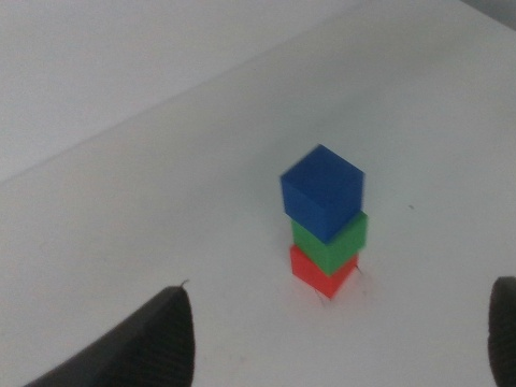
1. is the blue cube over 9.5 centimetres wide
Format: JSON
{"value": false}
